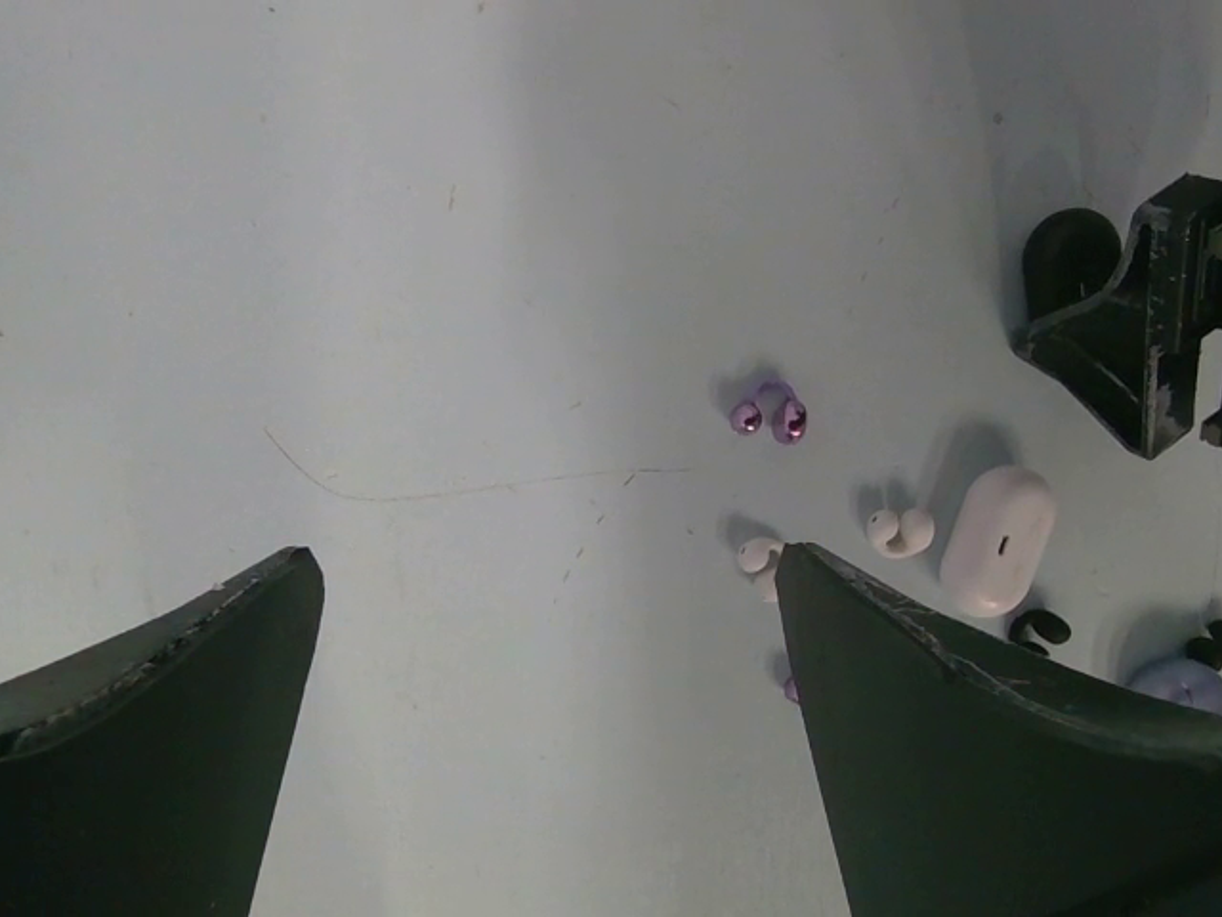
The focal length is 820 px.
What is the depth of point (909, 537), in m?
0.351
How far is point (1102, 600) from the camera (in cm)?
38.9
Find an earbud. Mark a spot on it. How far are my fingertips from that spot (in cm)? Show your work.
Where the fingertips would meet: at (546, 565), depth ≈ 14.9 cm
Earbud: at (902, 533), depth ≈ 35.3 cm
Ahead = object depth - fingertip depth = 35.3 - 14.9 = 20.4 cm
Right of the fingertips ≈ 15.1 cm
Down from the fingertips ≈ 1.3 cm
Total distance = √(ahead² + right² + down²) = √(20.4² + 15.1² + 1.3²) = 25.4 cm
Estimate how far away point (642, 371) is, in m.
0.325
